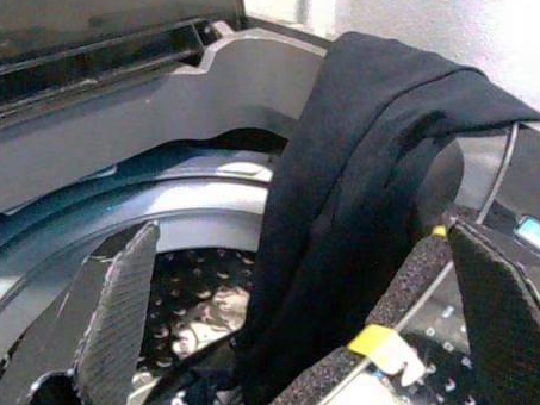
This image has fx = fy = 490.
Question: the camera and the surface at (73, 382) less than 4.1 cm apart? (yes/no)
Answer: No

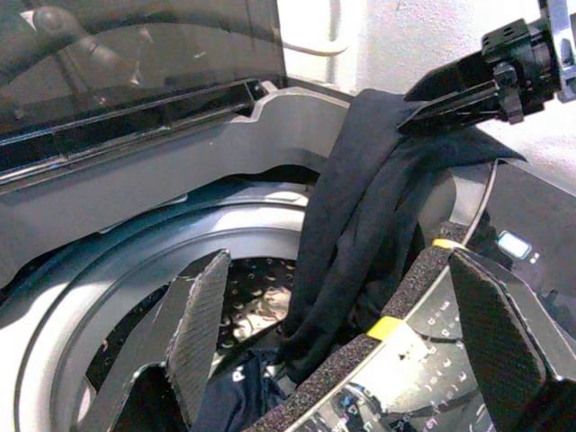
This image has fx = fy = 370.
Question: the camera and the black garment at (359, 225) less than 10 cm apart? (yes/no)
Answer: No

